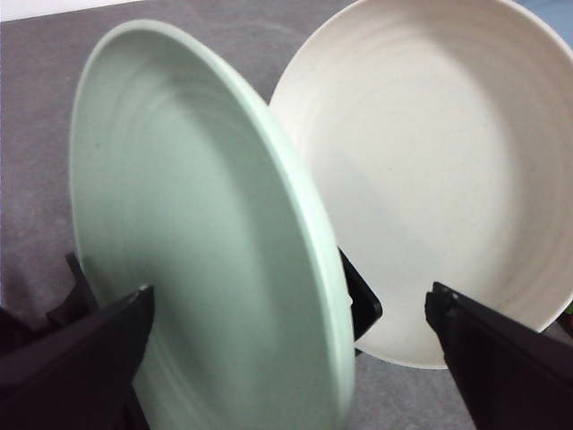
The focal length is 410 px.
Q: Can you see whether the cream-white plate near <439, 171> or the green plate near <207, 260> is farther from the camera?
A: the cream-white plate
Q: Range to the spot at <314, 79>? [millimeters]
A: 265 mm
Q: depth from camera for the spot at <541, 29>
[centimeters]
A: 16.7 cm
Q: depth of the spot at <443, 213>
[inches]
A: 9.0 in
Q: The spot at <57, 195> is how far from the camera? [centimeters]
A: 31.8 cm
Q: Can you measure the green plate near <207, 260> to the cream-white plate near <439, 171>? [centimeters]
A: 13.8 cm
